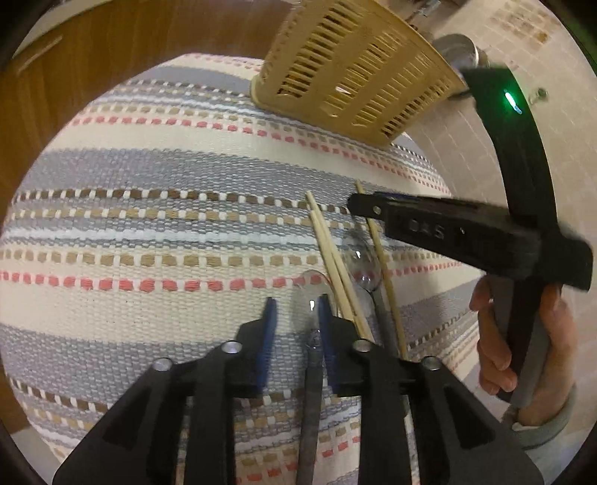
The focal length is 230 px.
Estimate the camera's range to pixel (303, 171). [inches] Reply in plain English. From the lens, pixel (303, 171) is about 7.2 in away.
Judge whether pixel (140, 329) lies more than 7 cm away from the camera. Yes.
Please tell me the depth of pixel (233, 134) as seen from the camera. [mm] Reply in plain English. The depth of pixel (233, 134) is 163 mm.
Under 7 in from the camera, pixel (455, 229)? Yes.
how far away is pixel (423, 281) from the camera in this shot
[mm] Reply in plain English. In camera coordinates, pixel (423, 281) has a depth of 211 mm.
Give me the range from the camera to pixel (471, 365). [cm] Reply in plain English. From where the picture was taken, pixel (471, 365) is about 21.9 cm away.
